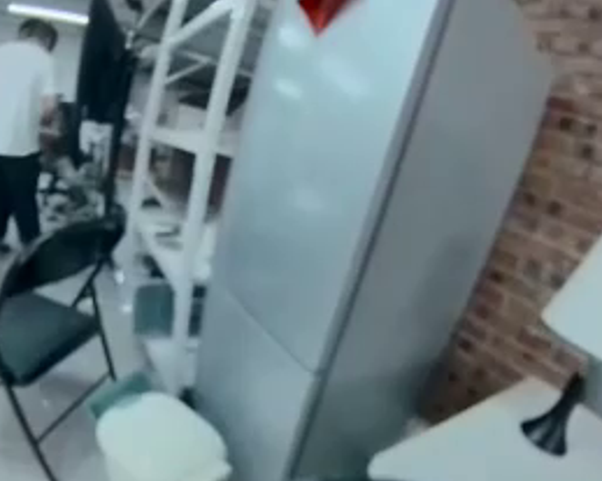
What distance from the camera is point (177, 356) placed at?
3.515 ft

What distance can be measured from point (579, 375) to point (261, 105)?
0.84m

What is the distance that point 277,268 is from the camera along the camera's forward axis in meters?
0.71

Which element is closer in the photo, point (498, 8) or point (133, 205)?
point (498, 8)

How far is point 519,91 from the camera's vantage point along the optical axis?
0.68 m

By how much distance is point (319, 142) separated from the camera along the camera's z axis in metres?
0.64

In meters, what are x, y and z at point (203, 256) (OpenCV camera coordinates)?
(-0.346, 0.053, 1.235)

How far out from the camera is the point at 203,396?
3.276ft

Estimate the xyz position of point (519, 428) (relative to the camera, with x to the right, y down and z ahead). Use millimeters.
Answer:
(364, 305, 458)

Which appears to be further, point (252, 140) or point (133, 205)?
point (133, 205)

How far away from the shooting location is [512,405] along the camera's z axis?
1.725 ft

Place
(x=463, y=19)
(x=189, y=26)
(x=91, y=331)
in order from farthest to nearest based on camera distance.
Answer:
(x=189, y=26) > (x=91, y=331) > (x=463, y=19)

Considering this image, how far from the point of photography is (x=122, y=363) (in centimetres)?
144.1

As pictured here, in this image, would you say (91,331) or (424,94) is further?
(91,331)

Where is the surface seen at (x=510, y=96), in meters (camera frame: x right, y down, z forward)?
(0.436, -0.326, 0.668)

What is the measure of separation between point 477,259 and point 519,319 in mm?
219

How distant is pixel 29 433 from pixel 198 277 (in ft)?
2.19

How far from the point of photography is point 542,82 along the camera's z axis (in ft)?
2.42

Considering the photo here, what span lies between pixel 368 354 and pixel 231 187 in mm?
542

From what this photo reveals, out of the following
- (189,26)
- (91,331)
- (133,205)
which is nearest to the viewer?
(91,331)

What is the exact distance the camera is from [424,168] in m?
0.58

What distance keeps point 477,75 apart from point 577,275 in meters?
0.40

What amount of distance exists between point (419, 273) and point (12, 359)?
104.0 cm
